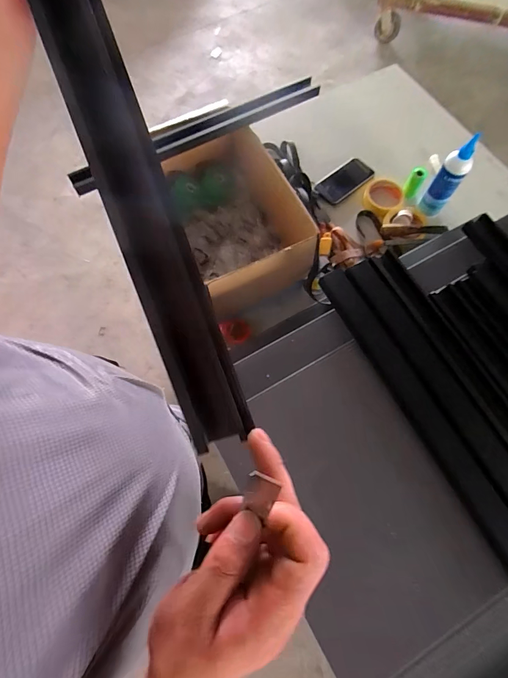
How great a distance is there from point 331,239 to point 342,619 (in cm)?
69.7

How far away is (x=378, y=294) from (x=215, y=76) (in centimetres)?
234.2

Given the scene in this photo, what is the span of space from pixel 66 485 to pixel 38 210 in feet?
6.22

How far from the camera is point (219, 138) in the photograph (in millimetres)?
710

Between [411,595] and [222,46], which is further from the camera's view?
[222,46]

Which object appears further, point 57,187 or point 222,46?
point 222,46

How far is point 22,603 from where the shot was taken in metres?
0.18

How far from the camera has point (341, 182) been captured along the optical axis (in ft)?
3.01

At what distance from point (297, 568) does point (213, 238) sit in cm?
72.7

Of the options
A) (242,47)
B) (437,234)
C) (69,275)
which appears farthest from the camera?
(242,47)

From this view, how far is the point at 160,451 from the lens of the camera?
0.32m

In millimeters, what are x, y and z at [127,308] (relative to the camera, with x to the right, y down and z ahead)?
(-586, -143, 1631)

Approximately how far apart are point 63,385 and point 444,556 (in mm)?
499

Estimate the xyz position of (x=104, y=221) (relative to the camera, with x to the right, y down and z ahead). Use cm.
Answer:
(-73.2, -57.6, 172.8)

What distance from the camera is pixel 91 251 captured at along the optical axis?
170.7 cm

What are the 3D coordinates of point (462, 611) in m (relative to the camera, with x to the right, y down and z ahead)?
(0.244, 0.319, 0.413)

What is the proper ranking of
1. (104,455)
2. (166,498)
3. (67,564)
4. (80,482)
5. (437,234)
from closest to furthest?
(67,564) < (80,482) < (104,455) < (166,498) < (437,234)

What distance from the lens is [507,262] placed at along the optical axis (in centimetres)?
53.7

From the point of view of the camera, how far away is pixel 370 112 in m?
0.98

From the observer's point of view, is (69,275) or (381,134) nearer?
(381,134)

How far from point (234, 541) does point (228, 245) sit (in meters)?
0.68

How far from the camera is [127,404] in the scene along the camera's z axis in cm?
31.9

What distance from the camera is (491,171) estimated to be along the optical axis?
862mm
